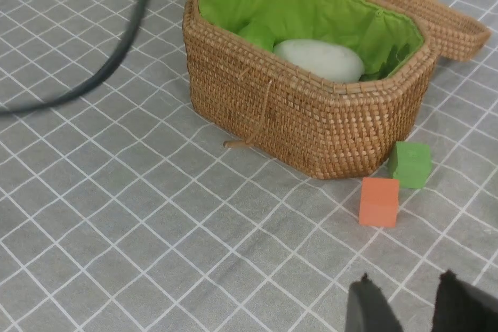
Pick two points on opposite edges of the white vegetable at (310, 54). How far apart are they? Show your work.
True size ~ 10.6 cm
Edge pixels: (278, 44), (363, 72)
Size in the image = sqrt((363 - 278)**2 + (72 - 44)**2) = 89 px
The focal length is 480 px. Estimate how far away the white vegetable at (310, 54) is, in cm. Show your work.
Depth = focal length * true size / size in the image = 480 * 10.6 / 89 = 57.2 cm
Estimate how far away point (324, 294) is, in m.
0.456
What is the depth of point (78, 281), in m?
0.481
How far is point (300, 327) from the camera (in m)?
0.438
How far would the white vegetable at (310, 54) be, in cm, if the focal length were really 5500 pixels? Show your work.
Depth = focal length * true size / size in the image = 5500 * 10.6 / 89 = 655.1 cm
